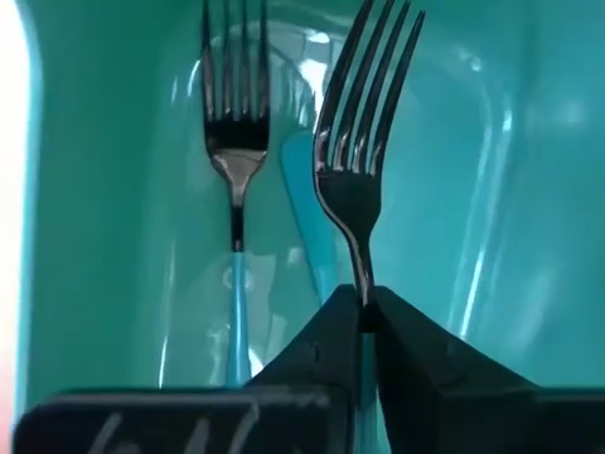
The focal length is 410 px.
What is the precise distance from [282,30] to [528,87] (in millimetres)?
110

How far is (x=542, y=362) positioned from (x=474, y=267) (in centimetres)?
5.2

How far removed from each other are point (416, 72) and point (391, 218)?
0.215 feet

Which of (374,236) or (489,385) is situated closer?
(489,385)

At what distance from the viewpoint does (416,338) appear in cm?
7.3

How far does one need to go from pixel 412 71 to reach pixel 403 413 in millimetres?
150

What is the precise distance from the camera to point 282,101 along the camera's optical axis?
0.169 metres

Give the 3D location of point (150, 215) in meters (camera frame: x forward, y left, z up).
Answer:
(0.165, 0.060, 0.005)

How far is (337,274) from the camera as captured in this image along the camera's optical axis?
18.7 centimetres

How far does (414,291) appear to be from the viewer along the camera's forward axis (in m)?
0.197

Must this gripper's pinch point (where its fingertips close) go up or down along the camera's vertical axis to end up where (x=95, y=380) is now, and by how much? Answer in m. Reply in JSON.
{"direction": "down", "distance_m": 0.032}

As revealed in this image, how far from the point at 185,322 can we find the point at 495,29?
0.188 metres

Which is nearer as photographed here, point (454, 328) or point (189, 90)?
point (189, 90)

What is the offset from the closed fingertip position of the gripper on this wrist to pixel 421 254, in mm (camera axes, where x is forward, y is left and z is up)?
(85, -41, 7)

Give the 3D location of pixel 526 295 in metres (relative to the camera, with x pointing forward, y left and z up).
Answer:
(0.175, -0.100, -0.031)

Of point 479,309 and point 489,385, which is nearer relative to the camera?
point 489,385

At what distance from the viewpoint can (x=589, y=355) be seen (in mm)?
144

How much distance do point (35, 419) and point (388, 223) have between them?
16.6 centimetres

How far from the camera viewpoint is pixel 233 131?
0.532 feet

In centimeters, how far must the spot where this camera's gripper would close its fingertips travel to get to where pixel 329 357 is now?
4.4

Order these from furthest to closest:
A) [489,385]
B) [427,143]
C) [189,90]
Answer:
[427,143]
[189,90]
[489,385]

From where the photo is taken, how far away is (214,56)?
0.158m

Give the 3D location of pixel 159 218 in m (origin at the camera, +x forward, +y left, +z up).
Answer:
(0.168, 0.057, 0.003)

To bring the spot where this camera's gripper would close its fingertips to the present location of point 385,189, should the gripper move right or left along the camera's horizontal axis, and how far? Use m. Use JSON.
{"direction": "right", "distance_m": 0.021}

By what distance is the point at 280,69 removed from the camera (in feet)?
0.547

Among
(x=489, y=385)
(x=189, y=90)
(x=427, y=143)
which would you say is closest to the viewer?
(x=489, y=385)

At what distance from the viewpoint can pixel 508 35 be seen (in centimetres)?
17.5
